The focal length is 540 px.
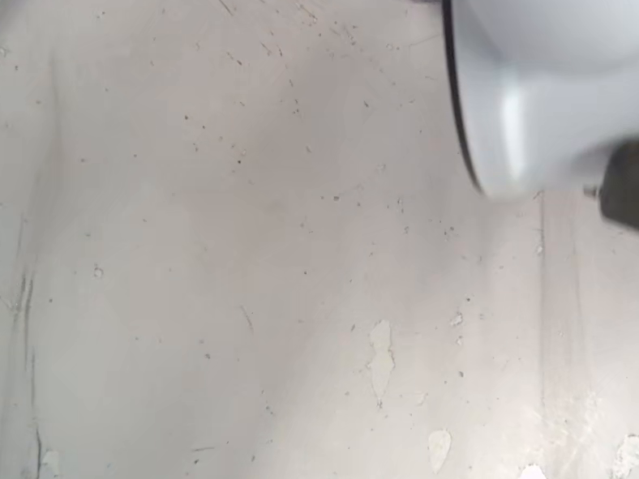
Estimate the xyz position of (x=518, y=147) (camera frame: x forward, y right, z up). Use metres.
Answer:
(0.099, 0.037, 0.016)

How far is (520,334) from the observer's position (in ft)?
0.842

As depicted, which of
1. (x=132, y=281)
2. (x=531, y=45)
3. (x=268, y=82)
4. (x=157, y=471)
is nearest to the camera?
(x=531, y=45)

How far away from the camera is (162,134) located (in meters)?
0.284

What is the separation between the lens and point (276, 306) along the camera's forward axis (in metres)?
0.259

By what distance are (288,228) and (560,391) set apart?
15.3cm

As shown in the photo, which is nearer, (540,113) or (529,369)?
(540,113)

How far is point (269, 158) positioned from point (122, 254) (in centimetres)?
8.0

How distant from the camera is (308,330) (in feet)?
0.840

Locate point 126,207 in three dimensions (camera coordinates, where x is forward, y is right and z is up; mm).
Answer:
(272, -86, 12)

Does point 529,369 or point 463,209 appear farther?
point 463,209

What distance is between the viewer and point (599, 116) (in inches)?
3.67

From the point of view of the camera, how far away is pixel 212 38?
0.300 meters

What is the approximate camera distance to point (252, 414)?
24.4 cm

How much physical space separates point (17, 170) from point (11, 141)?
1.4cm

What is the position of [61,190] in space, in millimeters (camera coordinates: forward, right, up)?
(274, -114, 19)

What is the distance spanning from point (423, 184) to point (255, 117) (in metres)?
0.089

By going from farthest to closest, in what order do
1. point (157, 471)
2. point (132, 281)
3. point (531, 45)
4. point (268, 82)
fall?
point (268, 82), point (132, 281), point (157, 471), point (531, 45)

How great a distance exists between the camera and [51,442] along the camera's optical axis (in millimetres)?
240

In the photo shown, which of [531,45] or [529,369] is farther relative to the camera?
[529,369]

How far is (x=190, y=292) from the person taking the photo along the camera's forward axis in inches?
10.26

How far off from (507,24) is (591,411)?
0.714 feet

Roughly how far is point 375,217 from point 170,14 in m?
0.141
